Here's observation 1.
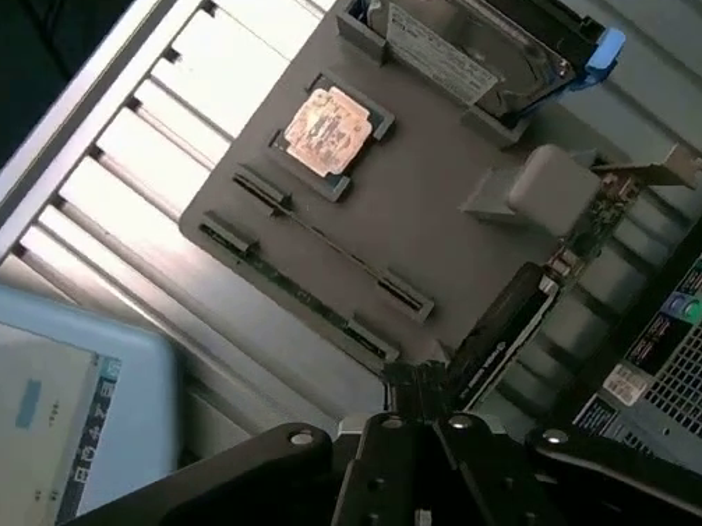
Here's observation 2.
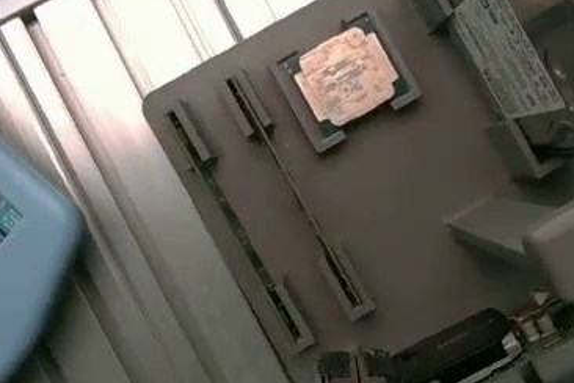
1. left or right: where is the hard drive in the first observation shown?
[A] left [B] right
B
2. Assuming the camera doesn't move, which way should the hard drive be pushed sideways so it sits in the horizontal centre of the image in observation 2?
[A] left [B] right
A
